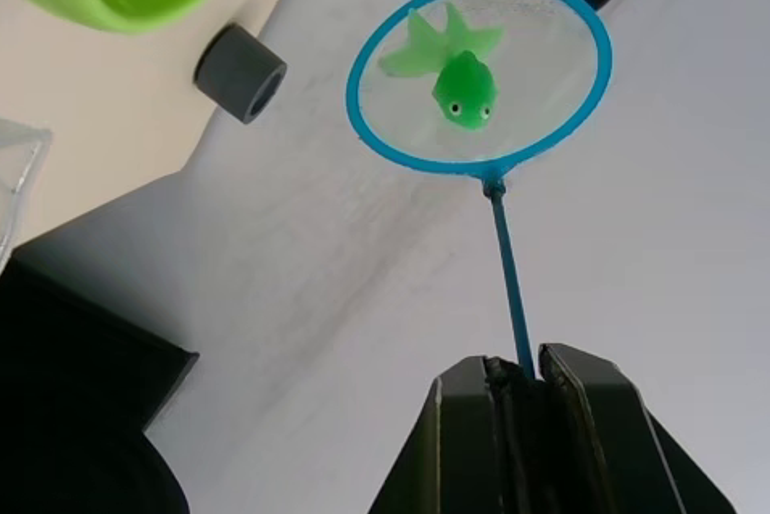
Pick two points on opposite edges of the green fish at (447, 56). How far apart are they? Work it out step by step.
Real span ≈ 3.0 cm
Opposite edges: (408, 32), (495, 87)
Span in pixels = √((495 − 408)² + (87 − 32)²) = 103 px
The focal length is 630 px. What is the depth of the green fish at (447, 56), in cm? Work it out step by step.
Distance = focal length × real span / span in pixels = 630 × 3.0 / 103 = 18.3 cm
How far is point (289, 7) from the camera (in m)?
0.63
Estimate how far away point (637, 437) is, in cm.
6.7
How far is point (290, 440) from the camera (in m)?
0.89
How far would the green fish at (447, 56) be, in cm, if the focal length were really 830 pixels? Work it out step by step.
Distance = focal length × real span / span in pixels = 830 × 3.0 / 103 = 24.2 cm
